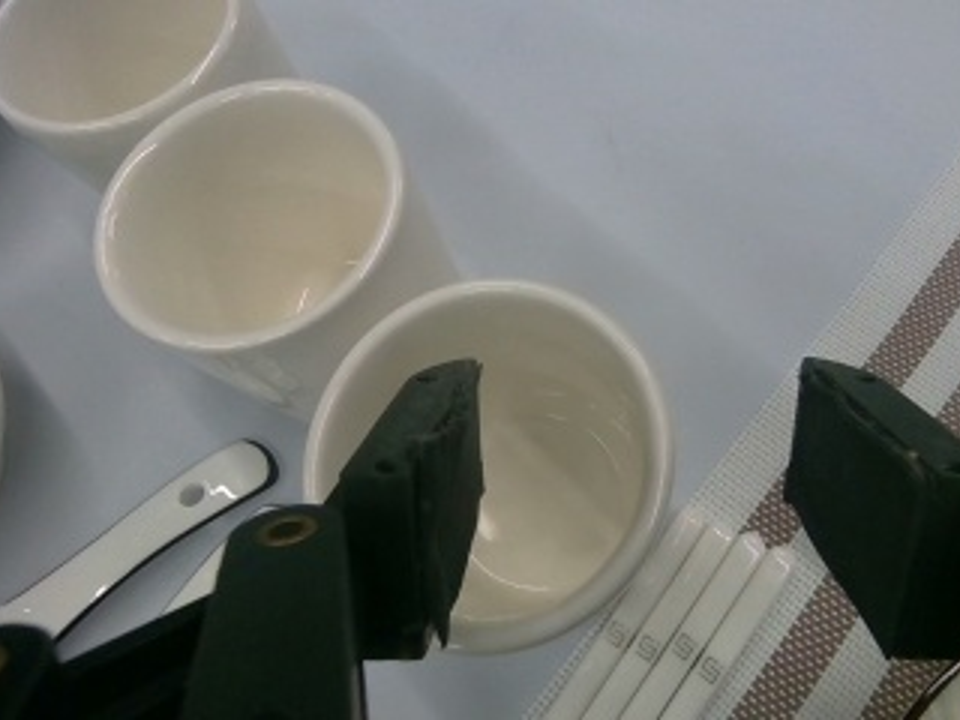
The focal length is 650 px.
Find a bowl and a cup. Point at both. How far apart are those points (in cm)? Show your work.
Bowl: at (577, 430), depth ≈ 16.9 cm
Cup: at (268, 241), depth ≈ 16.8 cm
Difference across the image ≈ 9.3 cm
Depth difference = 16.9 - 16.8 = 0.1 cm
Distance = √(difference across the image² + depth difference²) = √(9.3² + 0.1²) = 9.3 cm
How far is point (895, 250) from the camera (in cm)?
19.2
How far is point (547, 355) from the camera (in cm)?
13.0
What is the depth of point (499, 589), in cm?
16.4
